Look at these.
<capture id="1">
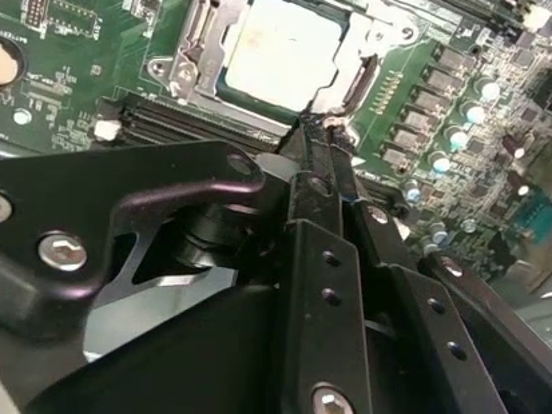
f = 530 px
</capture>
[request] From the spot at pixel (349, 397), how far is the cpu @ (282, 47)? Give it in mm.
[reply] about 176 millimeters
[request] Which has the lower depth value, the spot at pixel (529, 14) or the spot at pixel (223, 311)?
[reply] the spot at pixel (223, 311)
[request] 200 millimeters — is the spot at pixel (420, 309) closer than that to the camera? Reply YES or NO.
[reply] YES
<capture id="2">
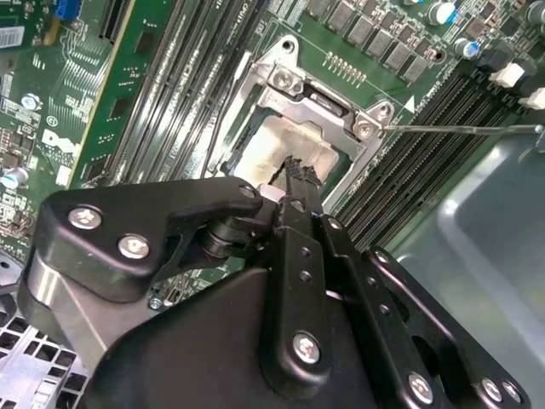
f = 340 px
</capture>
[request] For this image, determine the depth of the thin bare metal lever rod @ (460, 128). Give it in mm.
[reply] about 167 millimeters
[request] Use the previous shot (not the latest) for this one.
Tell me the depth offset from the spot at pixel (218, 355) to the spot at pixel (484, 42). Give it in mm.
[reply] about 153 millimeters
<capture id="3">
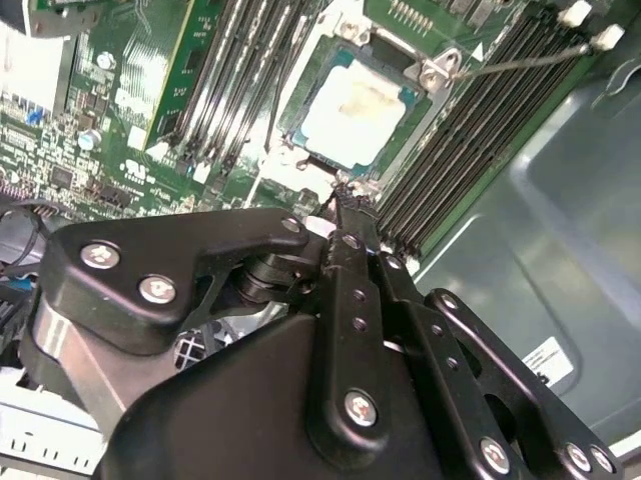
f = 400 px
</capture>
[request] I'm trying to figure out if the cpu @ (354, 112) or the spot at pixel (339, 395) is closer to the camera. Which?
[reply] the spot at pixel (339, 395)
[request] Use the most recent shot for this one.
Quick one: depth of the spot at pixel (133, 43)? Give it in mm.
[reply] about 190 millimeters
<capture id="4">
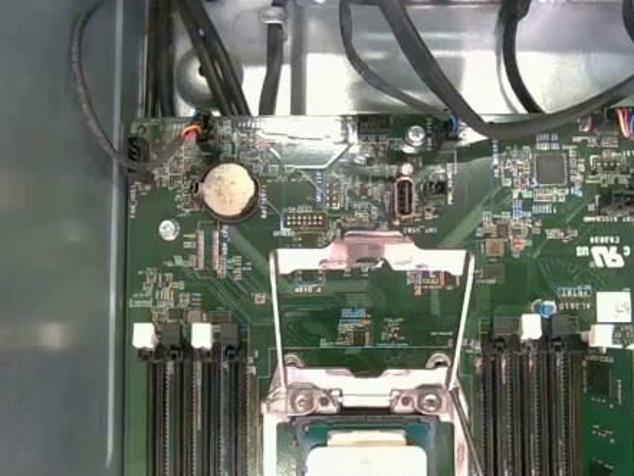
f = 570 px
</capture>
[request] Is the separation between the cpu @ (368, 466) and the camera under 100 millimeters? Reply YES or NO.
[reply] NO
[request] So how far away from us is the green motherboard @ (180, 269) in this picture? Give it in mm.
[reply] about 218 millimeters
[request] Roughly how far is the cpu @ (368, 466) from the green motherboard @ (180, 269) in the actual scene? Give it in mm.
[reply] about 100 millimeters
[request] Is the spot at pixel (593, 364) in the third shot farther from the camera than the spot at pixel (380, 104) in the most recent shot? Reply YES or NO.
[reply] NO
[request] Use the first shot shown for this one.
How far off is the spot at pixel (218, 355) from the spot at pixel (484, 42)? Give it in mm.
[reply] about 203 millimeters
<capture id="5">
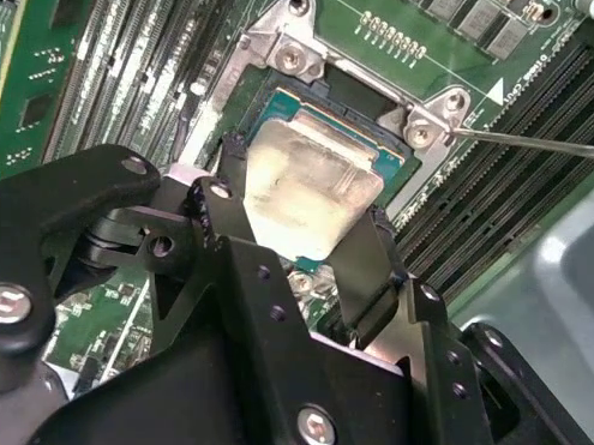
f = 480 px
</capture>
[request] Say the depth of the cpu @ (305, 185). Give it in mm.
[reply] about 145 millimeters
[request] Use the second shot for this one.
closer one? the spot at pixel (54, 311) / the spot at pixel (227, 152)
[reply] the spot at pixel (54, 311)
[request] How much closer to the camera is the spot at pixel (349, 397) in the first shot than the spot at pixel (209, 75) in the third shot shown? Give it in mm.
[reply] 128 millimeters
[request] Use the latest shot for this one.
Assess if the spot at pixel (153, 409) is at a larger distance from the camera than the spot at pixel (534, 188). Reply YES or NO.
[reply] NO
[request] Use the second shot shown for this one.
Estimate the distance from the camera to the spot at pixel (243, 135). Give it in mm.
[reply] about 165 millimeters
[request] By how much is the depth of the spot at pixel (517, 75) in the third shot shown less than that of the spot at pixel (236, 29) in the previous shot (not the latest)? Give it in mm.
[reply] 54 millimeters
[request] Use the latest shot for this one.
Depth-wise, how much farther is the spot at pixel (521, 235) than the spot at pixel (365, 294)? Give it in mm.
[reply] about 45 millimeters
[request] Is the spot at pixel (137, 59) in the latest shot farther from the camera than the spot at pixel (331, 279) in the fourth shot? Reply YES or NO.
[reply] NO
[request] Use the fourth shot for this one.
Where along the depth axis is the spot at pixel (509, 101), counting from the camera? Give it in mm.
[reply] about 234 millimeters
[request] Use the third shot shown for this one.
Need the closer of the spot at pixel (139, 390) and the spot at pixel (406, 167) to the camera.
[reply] the spot at pixel (139, 390)
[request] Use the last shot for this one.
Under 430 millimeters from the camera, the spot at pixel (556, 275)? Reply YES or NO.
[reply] YES
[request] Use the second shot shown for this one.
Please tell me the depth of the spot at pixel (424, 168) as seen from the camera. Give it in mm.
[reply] about 178 millimeters
